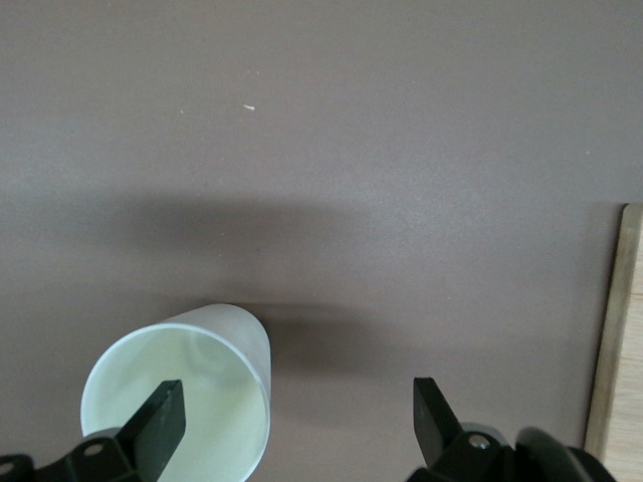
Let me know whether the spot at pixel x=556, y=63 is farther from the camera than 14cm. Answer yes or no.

Yes.

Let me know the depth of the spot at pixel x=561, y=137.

Around 22.7cm.

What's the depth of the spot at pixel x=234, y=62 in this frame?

Around 22.2cm.

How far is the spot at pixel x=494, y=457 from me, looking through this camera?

Around 9.7cm.

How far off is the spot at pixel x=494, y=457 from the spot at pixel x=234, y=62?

Around 22.2cm.

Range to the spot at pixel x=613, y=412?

Around 22.5cm.

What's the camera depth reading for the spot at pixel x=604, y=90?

Around 22.5cm.

